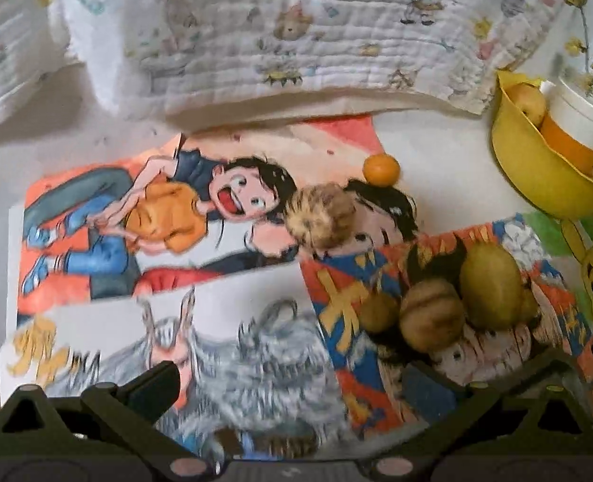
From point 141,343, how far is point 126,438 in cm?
16.8

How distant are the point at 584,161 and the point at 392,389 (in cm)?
32.4

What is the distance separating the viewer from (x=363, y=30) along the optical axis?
248 mm

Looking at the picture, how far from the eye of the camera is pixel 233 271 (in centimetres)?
25.8

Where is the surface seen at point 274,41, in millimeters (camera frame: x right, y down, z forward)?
(-16, -149, 232)

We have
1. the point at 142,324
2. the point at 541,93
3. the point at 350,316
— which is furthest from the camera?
the point at 541,93

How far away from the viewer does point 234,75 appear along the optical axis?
23.1 centimetres

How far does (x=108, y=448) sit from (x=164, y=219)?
237 millimetres

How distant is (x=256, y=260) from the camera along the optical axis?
26.8 centimetres

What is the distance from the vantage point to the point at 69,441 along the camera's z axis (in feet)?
0.18

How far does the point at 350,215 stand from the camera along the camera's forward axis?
9.96 inches

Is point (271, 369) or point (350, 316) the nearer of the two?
point (271, 369)

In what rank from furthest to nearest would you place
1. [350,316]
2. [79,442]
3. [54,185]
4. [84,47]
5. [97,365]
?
[54,185] > [350,316] > [97,365] > [84,47] > [79,442]

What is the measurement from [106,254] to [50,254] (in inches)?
2.10

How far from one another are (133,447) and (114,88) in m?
0.20

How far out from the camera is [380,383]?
22.4 centimetres

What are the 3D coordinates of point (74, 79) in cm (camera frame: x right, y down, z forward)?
(-17.4, -13.4, 21.7)

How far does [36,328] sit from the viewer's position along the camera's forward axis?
19.7 cm

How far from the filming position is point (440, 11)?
243 mm

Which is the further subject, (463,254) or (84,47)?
(463,254)

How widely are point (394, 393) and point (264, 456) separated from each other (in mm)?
99

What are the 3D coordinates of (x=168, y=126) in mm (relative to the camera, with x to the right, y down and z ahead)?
(-105, -97, 266)

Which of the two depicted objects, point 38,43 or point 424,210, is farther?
point 424,210
